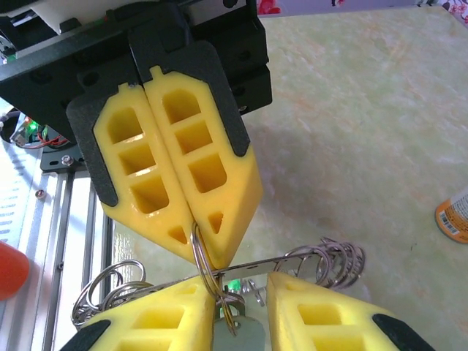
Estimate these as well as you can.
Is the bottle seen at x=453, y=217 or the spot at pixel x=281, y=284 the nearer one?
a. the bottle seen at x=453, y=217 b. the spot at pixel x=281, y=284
b
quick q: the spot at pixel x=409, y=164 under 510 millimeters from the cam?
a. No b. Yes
b
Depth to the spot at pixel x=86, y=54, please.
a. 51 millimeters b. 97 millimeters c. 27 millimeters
b
